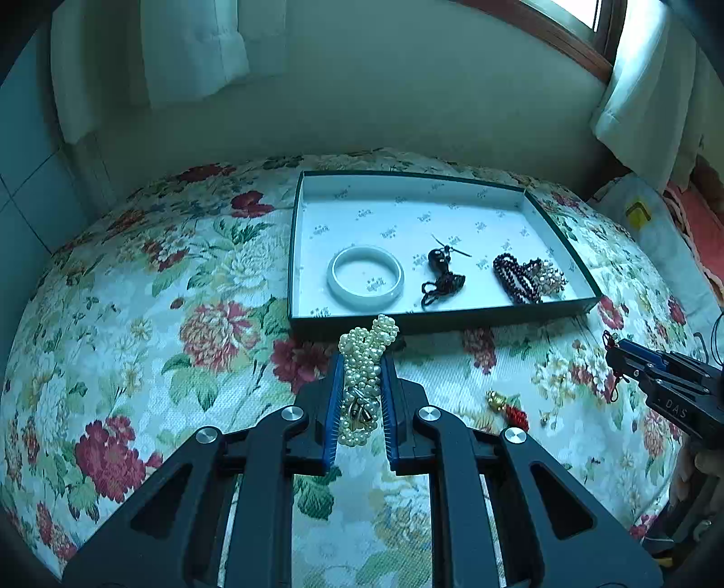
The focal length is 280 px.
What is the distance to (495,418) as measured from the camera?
0.182m

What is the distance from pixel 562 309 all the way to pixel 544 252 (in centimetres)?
12.0

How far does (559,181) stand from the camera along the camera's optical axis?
0.618m

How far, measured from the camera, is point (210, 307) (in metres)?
0.222

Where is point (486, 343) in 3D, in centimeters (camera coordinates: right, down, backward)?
(10.9, 4.5, -22.5)

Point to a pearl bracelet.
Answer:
(364,362)

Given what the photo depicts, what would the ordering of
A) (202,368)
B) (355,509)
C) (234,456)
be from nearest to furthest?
(234,456) → (355,509) → (202,368)

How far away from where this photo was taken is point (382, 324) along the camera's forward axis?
0.443 feet

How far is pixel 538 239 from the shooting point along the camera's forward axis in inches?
13.06

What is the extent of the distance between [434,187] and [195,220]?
0.314 meters

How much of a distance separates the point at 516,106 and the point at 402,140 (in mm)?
293

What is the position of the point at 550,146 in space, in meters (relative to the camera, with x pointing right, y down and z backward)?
(0.497, -0.383, -0.535)

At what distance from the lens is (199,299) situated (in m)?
0.226

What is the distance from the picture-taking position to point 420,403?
3.22 inches

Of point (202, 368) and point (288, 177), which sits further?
point (288, 177)

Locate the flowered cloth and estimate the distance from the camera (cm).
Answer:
(136, 326), 19.8 cm

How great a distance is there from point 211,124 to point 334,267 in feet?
1.345

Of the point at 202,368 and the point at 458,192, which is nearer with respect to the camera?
the point at 202,368

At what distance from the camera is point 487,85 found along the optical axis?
16.55 inches

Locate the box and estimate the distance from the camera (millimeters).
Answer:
(435, 317), 202 millimeters
